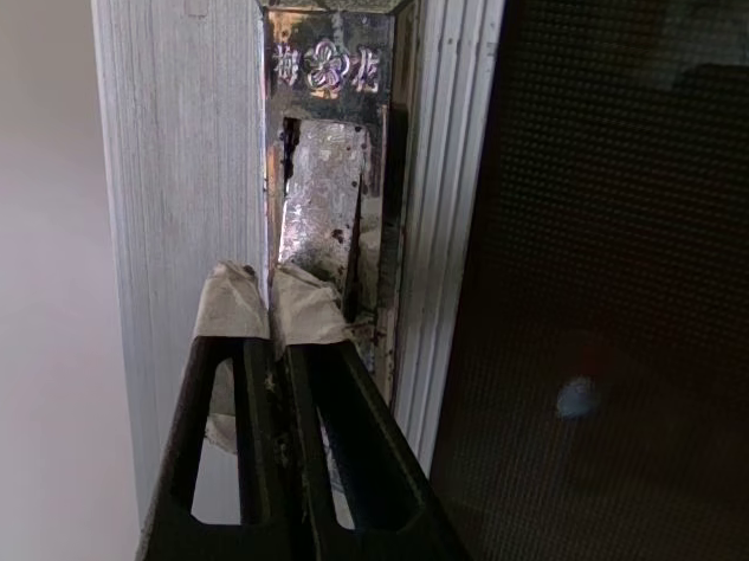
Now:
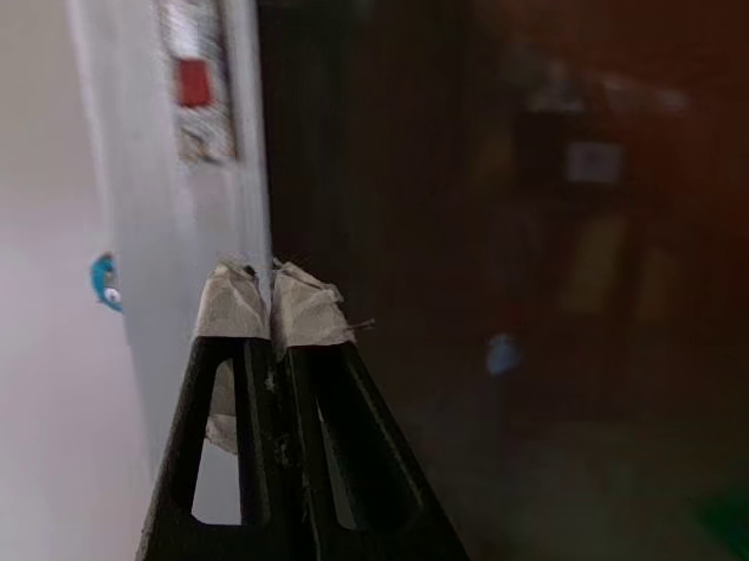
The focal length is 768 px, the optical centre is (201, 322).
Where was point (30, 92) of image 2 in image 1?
[81, 124]
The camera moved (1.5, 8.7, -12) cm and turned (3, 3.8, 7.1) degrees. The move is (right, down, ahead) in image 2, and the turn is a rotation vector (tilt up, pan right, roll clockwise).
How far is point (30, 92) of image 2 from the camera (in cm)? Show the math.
Same point in image 1: (81, 124)
Lens distortion: small
With the camera's turn undone = (81, 124) rotated by (-3, -3.8, -7.1) degrees = (9, 183)
Parallax in y = 183 - 92 = 91 px
Pixels from centre = 183 - 322 = -139 px
Depth = (focal length * move down - pixels from centre * move ahead) / parallax = (768 * 8.7 - (-139) * (-12)) / 91 = (6681.6 - 1668) / 91 = 5013.6 / 91 = 55.1 cm
